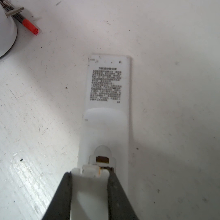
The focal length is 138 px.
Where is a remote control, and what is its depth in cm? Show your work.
Position in the image: (108, 86)
Opposite edges: (81, 122), (128, 123)
Span in pixels = sqrt((128 - 81)^2 + (123 - 122)^2) = 47 px
True span ≈ 5.0 cm
Depth = focal length * true span / span in pixels = 138 * 5.0 / 47 = 14.7 cm
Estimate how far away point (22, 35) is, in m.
0.201
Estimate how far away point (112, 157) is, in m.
0.140
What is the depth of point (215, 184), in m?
0.130
